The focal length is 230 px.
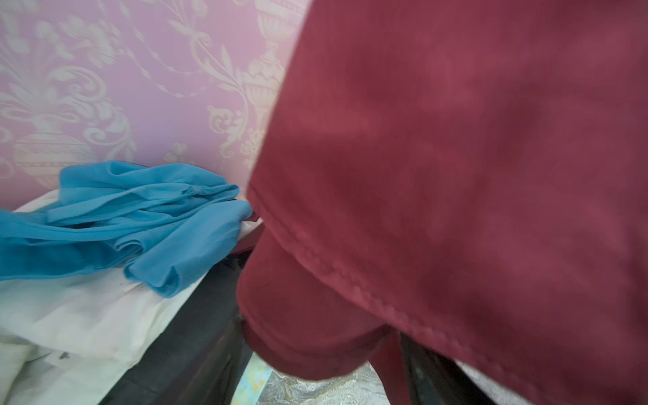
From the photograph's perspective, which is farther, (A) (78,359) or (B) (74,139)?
(B) (74,139)

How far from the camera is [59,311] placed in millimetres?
210

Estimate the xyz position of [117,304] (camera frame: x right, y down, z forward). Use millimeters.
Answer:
(-203, 98, 226)

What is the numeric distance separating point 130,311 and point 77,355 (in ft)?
0.140

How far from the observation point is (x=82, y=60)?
0.910ft

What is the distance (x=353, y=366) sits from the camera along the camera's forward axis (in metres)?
0.082

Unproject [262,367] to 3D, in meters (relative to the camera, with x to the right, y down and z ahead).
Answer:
(-0.080, 0.214, 0.307)

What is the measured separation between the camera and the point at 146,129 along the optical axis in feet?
1.176

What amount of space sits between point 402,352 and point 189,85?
1.348ft

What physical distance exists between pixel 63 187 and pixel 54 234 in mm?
130

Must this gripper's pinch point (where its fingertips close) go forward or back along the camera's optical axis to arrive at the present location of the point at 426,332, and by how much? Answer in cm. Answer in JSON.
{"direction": "back", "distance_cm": 3.4}

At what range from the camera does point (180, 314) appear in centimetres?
25.2

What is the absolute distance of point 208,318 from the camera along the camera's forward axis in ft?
0.838

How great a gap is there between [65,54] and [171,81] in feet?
0.346

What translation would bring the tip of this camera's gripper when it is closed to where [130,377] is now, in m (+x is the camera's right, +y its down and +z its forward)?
(-0.172, 0.101, 0.111)

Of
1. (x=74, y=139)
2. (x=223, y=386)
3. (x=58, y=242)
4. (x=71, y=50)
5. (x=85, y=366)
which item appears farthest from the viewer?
(x=74, y=139)

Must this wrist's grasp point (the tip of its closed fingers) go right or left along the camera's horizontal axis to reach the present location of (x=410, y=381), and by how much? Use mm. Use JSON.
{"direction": "right", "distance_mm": 34}

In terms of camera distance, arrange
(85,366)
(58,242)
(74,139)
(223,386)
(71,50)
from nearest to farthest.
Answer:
(223,386), (85,366), (58,242), (71,50), (74,139)

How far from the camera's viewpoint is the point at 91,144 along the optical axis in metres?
0.338

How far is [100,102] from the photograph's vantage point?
1.021 ft

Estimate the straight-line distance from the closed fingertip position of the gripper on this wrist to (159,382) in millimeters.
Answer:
219

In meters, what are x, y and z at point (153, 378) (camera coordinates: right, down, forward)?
(-0.157, 0.156, 0.210)

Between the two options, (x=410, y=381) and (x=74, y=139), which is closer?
(x=410, y=381)

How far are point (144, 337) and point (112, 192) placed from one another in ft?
0.723

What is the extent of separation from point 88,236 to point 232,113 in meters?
0.259

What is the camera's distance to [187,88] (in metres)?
0.349

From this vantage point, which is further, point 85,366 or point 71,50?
point 71,50
